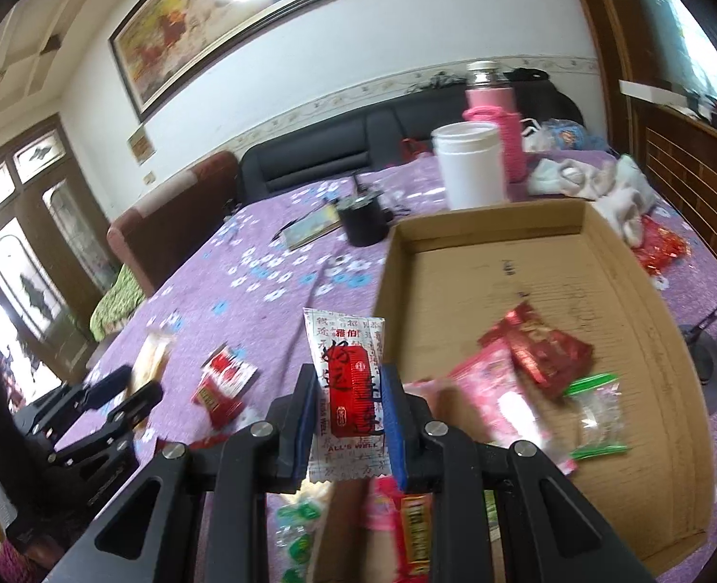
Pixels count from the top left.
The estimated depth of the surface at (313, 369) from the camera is 11 centimeters.
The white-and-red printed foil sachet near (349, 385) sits 11 centimeters from the camera.
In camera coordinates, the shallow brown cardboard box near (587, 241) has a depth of 22 centimeters.
